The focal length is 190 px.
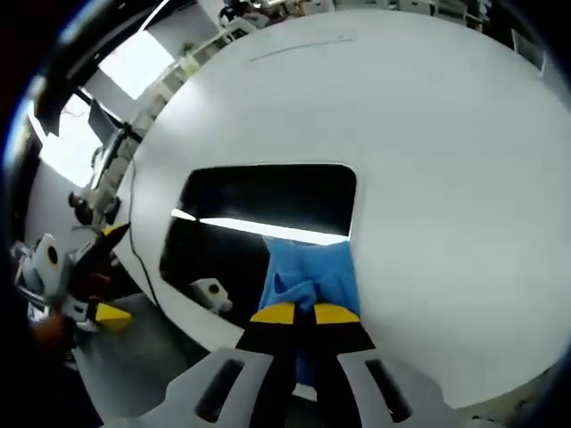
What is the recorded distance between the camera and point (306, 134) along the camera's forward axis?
0.634 feet

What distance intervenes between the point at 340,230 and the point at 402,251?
52mm

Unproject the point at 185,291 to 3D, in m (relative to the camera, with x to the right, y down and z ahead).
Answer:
(-0.126, 0.084, 0.178)

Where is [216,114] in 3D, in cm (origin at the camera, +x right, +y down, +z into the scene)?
(-14.6, -19.3, 29.2)

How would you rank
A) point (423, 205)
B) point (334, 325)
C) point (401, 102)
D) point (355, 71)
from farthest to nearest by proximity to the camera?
point (355, 71)
point (401, 102)
point (423, 205)
point (334, 325)

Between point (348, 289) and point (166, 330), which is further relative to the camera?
point (166, 330)

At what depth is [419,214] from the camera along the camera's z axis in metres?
0.13

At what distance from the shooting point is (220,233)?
0.598ft

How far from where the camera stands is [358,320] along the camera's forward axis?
82 mm

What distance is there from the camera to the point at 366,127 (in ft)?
0.56

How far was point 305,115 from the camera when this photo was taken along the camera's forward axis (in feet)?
0.67

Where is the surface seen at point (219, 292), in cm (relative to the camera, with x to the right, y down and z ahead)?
(-7.3, 7.2, 16.2)

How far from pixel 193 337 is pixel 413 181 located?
0.28 meters

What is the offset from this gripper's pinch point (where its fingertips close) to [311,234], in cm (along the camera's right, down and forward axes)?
(0.2, -4.2, 2.0)

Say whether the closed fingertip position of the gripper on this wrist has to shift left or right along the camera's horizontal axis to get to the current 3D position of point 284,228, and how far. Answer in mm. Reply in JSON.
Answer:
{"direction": "left", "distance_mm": 20}

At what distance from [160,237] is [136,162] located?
426 mm

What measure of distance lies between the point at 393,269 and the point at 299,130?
17.1 centimetres

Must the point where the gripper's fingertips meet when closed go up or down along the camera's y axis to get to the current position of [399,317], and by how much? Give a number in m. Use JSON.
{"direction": "down", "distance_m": 0.018}

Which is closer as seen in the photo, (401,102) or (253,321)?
(253,321)

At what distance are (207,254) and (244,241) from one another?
4.9cm

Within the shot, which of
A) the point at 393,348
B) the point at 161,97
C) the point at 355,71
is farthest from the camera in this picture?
the point at 161,97

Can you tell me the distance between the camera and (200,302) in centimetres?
16.6

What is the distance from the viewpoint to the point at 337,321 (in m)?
0.08

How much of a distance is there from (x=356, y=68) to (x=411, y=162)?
0.649 ft

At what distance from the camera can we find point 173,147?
0.32 metres

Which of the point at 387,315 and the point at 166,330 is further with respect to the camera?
the point at 166,330

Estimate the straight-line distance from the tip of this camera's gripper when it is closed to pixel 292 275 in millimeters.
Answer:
27
